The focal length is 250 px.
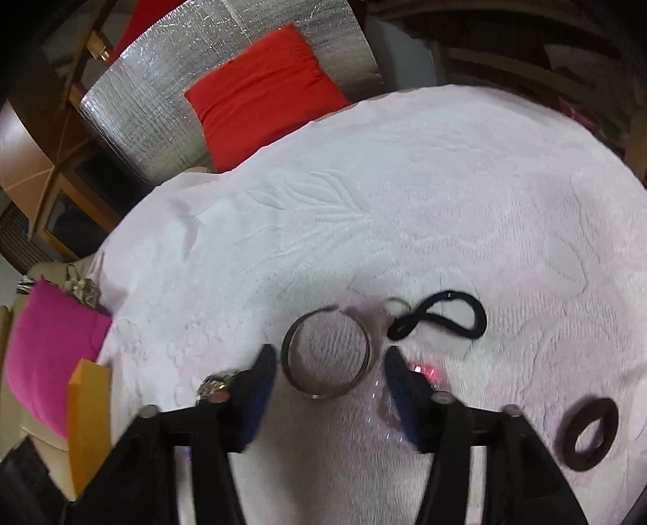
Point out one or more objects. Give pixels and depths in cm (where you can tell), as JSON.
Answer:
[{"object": "black hair tie", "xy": [440, 317]}, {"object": "brown ring", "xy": [588, 434]}, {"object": "small silver ring", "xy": [396, 307]}, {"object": "silver bangle", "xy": [325, 353]}, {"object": "white cloth", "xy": [404, 170], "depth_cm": 22.9}]

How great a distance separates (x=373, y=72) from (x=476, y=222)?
79.2cm

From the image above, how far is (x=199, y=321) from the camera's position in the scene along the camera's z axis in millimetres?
236

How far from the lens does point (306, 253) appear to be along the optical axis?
8.59 inches

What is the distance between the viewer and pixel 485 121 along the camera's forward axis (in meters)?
0.228

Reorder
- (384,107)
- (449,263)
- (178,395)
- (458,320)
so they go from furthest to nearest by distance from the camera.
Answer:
(384,107) > (178,395) > (449,263) > (458,320)

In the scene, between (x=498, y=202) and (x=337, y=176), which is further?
(x=337, y=176)

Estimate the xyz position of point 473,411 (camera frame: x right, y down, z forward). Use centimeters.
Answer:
(5.4, 4.7, 7.1)

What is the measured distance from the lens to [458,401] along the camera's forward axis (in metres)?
0.072

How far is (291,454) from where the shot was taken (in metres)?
0.135

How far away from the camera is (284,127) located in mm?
523

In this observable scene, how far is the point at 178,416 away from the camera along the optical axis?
6.7 centimetres

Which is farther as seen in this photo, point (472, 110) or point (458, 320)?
point (472, 110)

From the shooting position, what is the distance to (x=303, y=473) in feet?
0.409

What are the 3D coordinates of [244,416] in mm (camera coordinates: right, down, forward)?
(-29, 46, 74)

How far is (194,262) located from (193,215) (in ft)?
0.488

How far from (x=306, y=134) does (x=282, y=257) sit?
11.97 inches

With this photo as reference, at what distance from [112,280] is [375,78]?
100.5 centimetres
